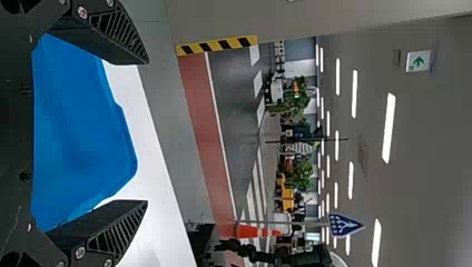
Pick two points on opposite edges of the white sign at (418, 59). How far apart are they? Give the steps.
True size ≈ 21.4 cm
Opposite edges: (418, 51), (418, 70)
Size in pixels = 70 − 51 = 19 px
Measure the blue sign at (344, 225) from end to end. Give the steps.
True size ≈ 48.1 cm
Opposite edges: (330, 225), (364, 225)
Size in pixels = 364 − 330 = 34 px
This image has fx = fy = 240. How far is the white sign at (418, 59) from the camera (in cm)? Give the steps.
Distance = focal length × true size ÷ size in pixels = 240 × 21.4 ÷ 19 = 270.3 cm
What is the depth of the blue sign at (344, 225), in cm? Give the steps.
Distance = focal length × true size ÷ size in pixels = 240 × 48.1 ÷ 34 = 339.5 cm
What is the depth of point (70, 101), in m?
0.367
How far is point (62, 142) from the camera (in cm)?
36.6
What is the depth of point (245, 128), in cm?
544.1
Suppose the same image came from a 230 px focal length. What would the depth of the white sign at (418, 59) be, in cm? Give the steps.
Distance = focal length × true size ÷ size in pixels = 230 × 21.4 ÷ 19 = 259.1 cm
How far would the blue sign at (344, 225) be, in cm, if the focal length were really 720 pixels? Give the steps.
Distance = focal length × true size ÷ size in pixels = 720 × 48.1 ÷ 34 = 1018.6 cm
